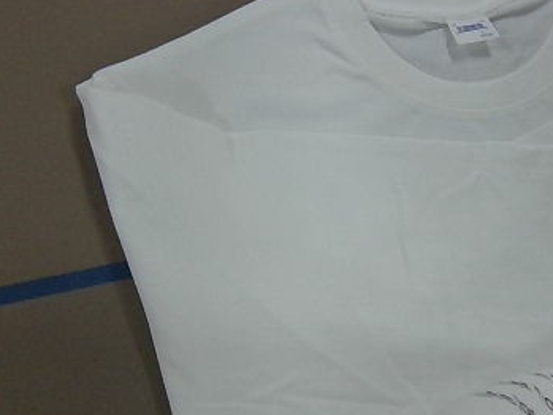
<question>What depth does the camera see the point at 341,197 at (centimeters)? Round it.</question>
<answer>44 cm or so.</answer>
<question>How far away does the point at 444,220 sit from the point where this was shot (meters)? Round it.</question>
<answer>Its depth is about 0.43 m.</answer>
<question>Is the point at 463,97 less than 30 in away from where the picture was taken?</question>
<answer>Yes</answer>
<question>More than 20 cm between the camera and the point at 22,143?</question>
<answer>Yes</answer>
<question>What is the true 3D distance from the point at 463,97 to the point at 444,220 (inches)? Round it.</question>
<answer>They're about 3 in apart.</answer>
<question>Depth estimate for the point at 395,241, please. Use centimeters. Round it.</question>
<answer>Roughly 43 cm.</answer>
